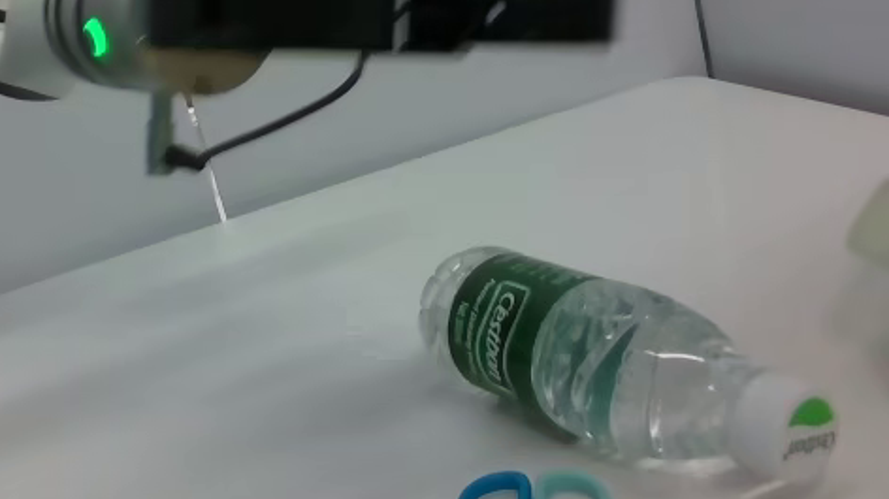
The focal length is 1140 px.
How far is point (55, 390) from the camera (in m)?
0.618
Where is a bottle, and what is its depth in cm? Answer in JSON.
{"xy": [614, 360], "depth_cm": 40.1}
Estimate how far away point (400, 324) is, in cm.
58.6
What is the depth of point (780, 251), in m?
0.556
